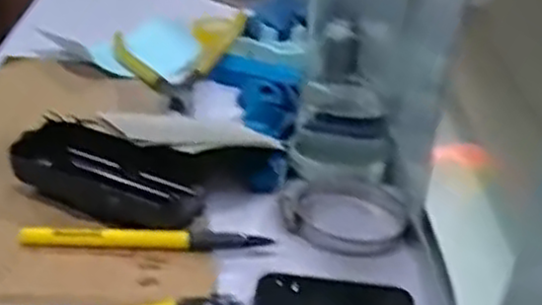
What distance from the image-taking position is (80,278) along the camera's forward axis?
0.368 metres

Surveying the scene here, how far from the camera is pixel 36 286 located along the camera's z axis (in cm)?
36.4

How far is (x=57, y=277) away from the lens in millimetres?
369

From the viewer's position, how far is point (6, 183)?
0.430 m

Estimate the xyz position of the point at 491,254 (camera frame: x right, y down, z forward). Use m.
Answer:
(0.116, 0.053, 0.388)

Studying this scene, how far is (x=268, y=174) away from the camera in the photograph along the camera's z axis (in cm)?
45.7

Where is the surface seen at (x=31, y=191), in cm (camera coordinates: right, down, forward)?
(-13.7, 2.3, 42.7)

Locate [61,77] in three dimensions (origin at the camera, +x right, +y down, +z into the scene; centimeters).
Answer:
(-15.6, -5.5, 56.2)

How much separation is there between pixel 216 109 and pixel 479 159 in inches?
8.37

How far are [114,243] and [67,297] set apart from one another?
0.039 m

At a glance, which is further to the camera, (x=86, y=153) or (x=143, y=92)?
(x=143, y=92)

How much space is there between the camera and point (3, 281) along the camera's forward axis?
0.364m

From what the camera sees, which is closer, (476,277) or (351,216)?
(476,277)

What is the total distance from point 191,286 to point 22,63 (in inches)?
10.94

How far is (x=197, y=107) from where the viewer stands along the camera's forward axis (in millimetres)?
540

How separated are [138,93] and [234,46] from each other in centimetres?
8.8

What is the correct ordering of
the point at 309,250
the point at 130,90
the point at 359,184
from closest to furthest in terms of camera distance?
1. the point at 309,250
2. the point at 359,184
3. the point at 130,90

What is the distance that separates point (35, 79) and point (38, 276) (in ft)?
0.713

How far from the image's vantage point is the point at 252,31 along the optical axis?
0.614m

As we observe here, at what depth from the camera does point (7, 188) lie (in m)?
0.427

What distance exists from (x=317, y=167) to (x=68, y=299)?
0.181 meters

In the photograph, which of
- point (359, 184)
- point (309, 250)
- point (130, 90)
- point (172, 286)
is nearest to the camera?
point (172, 286)
